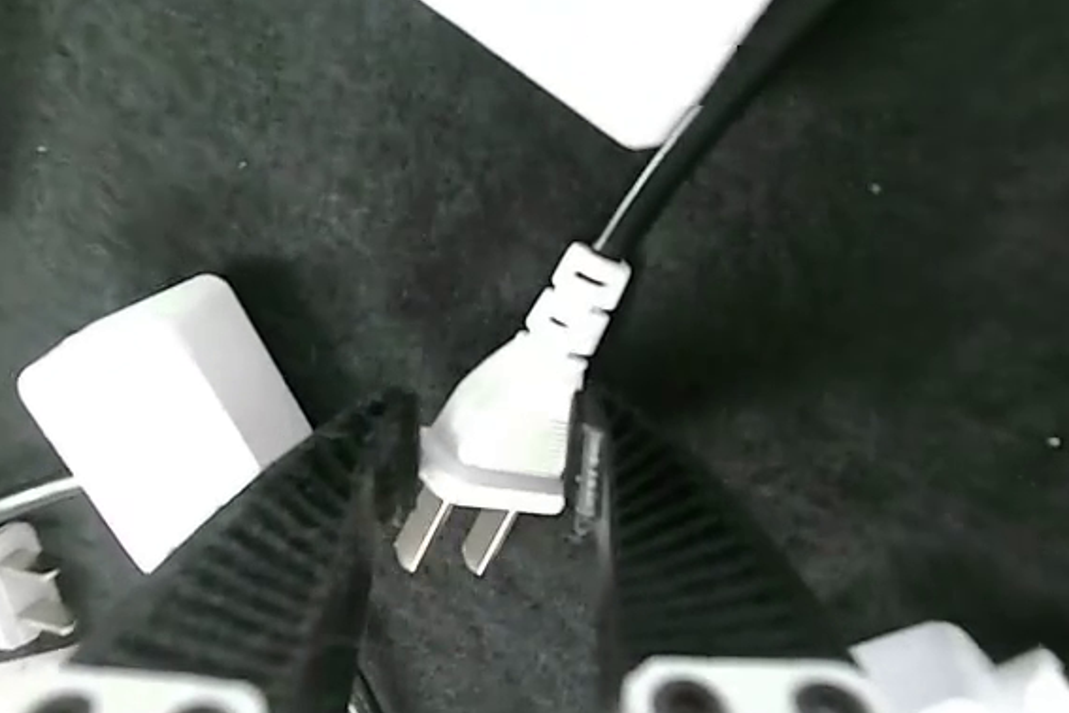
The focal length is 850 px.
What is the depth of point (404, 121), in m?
0.11
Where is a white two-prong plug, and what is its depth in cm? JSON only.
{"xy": [493, 449], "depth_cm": 11.9}
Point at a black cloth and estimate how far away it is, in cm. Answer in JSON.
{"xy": [191, 91], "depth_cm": 12.3}
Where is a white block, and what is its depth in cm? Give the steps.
Pixel: (166, 406)
Edges: (75, 478), (263, 348)
Apparent size = sqrt((263 - 75)^2 + (478 - 348)^2) = 229 px
Physical size ≈ 3.4 cm
Depth = focal length * physical size / apparent size = 850 * 3.4 / 229 = 12.6 cm
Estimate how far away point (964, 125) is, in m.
0.09
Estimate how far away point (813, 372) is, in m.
0.11
